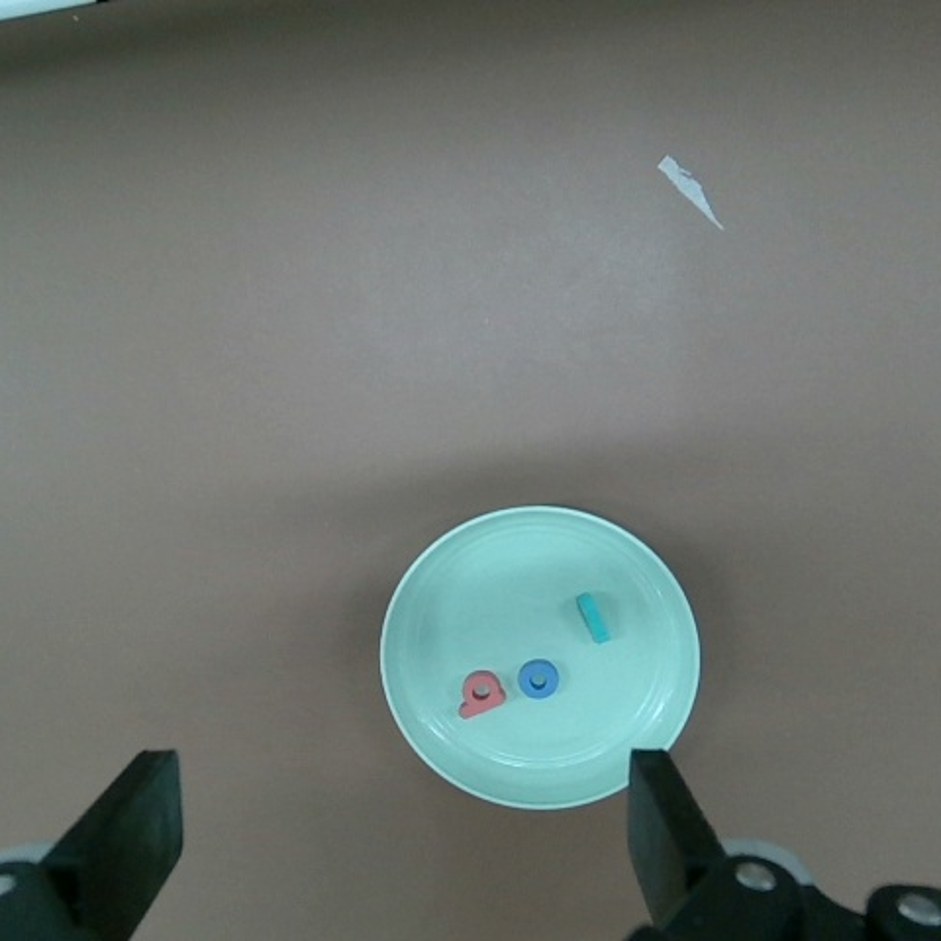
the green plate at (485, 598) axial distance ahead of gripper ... 0.324m
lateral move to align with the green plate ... Right: 0.029m
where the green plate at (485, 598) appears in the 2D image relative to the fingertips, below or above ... Above
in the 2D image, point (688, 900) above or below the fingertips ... Below
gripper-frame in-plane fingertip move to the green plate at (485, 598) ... Right: 0.029m and down: 0.044m
